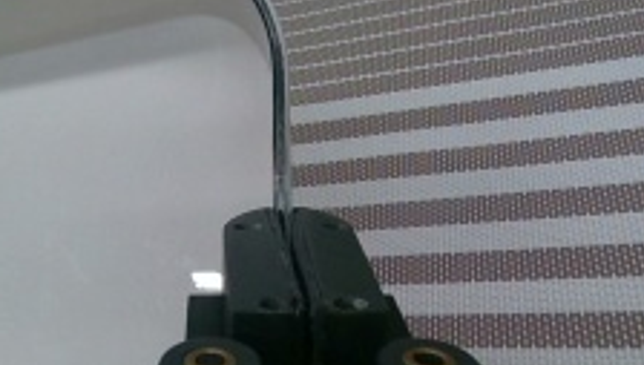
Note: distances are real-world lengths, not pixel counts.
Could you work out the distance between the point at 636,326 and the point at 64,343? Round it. 0.16 m
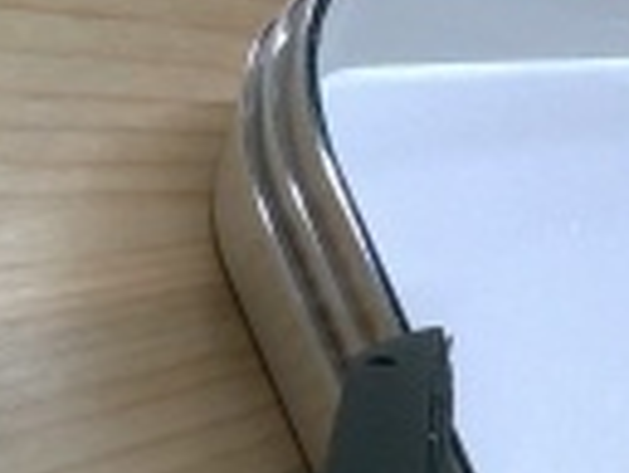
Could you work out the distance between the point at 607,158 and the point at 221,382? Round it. 0.10 m
